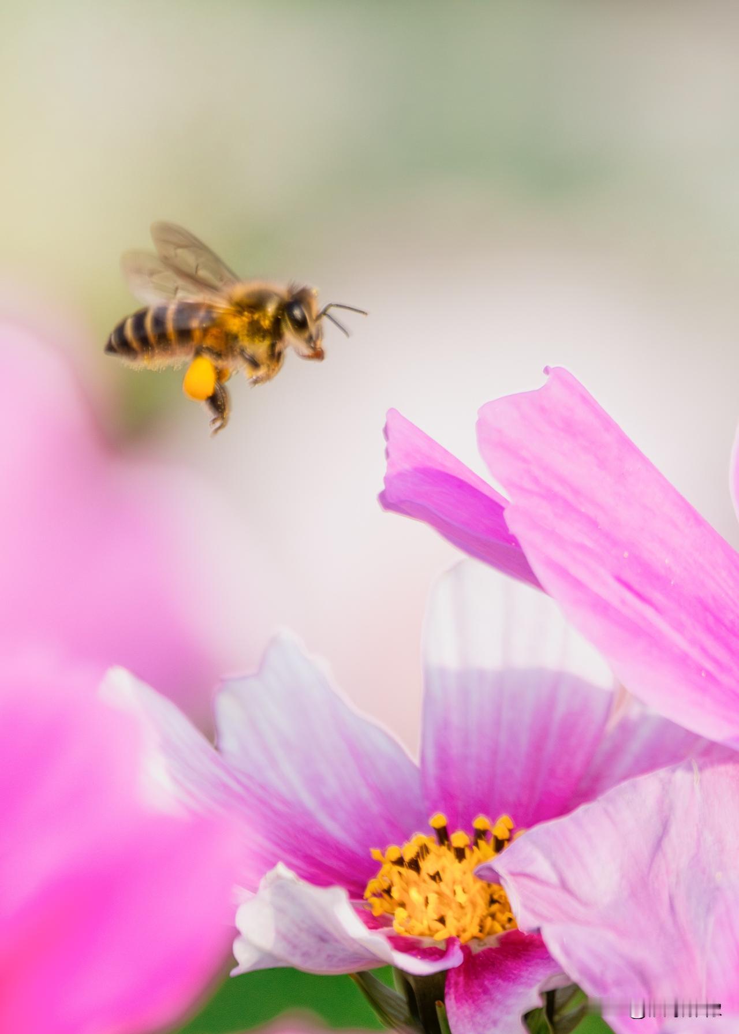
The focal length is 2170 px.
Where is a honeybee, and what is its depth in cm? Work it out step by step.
Position in the image: (213, 320)
Edge pixels: (133, 292), (323, 348)
Size in pixels = √((323 − 133)² + (348 − 292)²) = 198 px
Physical size ≈ 1.1 cm
Depth = focal length × physical size ÷ size in pixels = 2170 × 1.1 ÷ 198 = 12.1 cm
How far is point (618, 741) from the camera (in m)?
0.078
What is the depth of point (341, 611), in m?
0.151
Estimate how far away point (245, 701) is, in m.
0.079
